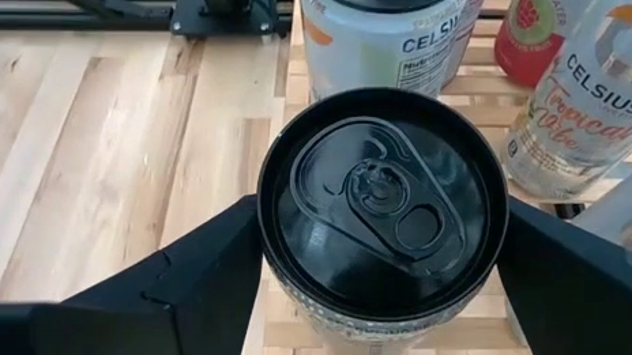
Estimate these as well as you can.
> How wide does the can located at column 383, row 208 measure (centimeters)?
5.4 centimetres
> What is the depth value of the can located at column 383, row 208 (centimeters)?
The camera is 9.3 centimetres from the can located at column 383, row 208.
